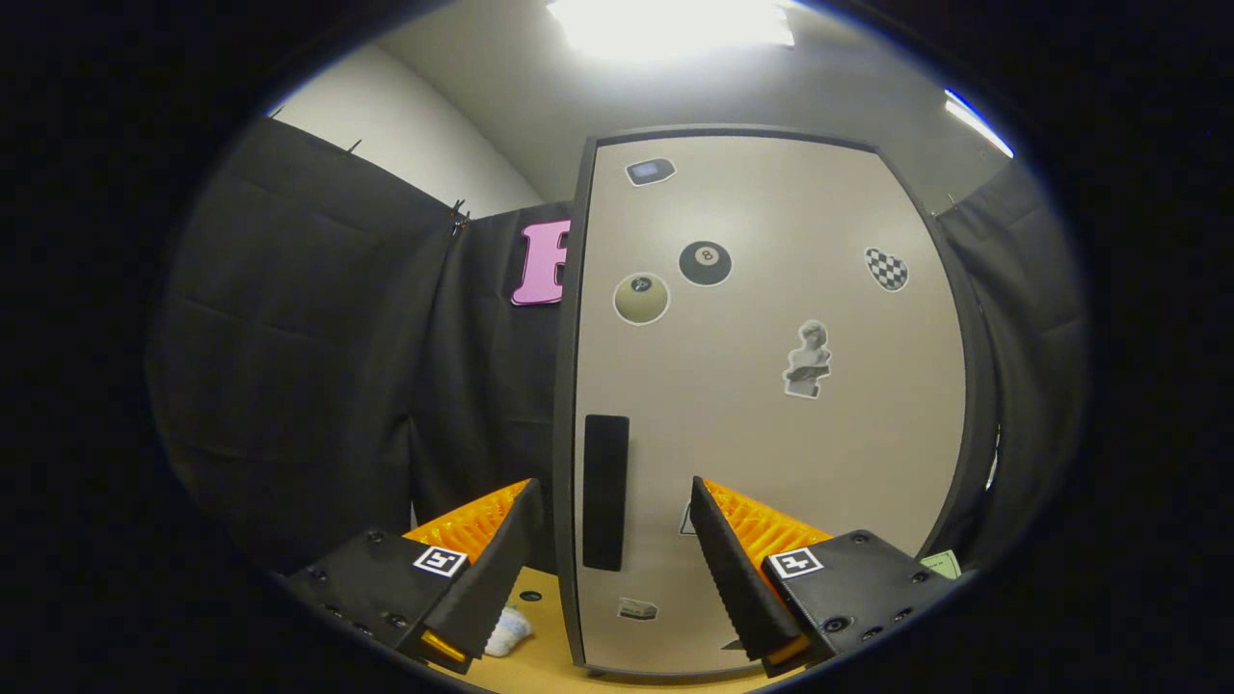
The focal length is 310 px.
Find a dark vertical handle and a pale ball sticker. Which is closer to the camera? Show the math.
Dark vertical handle: at (605, 493), depth ≈ 19.3 cm
Pale ball sticker: at (641, 298), depth ≈ 24.9 cm
Depths: 19.3 < 24.9
Closer to the camera: dark vertical handle
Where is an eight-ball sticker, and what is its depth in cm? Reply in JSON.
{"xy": [705, 263], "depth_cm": 23.8}
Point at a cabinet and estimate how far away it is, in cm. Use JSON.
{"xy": [771, 405], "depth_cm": 20.4}
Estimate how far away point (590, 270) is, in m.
0.268
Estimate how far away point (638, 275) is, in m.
0.253
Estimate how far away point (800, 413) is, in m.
0.195
